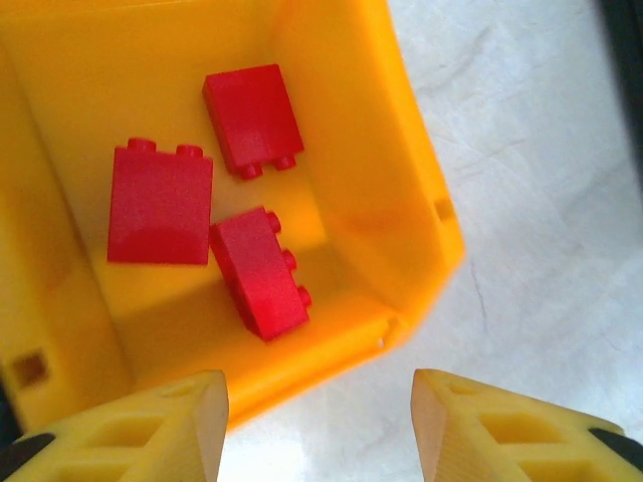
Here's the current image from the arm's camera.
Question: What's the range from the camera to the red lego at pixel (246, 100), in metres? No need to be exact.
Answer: approximately 0.16 m

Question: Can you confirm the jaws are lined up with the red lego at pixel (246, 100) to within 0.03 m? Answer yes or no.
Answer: no

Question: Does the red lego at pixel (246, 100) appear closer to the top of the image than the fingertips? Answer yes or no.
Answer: yes

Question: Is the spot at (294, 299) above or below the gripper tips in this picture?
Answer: above

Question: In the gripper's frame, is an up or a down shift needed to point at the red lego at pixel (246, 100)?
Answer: up

